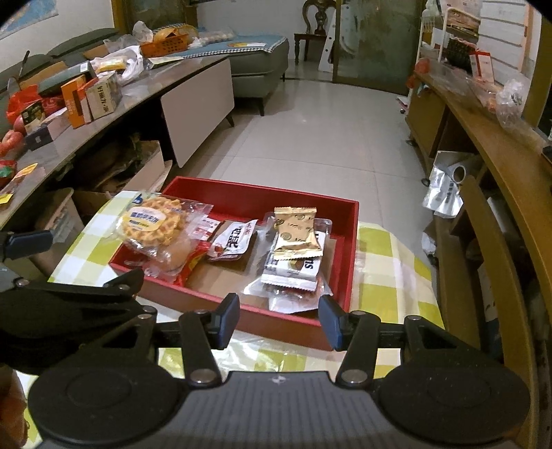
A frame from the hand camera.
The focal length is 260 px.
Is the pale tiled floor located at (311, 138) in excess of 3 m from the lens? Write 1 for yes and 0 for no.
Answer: 0
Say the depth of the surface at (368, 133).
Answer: 1.210 m
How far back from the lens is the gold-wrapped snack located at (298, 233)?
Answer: 0.285 m
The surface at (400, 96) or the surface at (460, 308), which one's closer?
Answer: the surface at (460, 308)
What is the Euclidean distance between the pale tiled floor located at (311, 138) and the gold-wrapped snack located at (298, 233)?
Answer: 0.995 m
